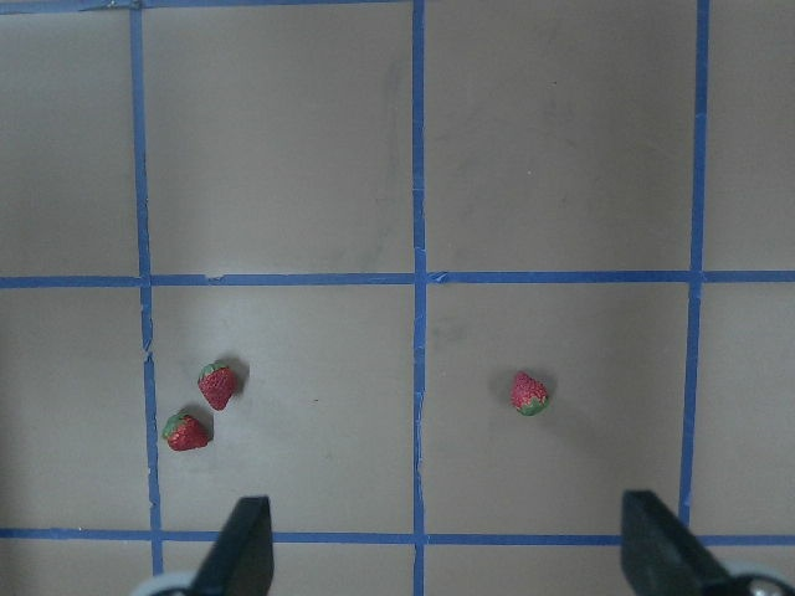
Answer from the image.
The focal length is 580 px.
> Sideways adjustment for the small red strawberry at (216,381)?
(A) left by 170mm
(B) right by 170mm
A
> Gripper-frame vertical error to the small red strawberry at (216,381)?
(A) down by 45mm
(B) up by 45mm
A
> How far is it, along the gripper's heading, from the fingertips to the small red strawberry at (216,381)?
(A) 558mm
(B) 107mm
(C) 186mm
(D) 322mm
D
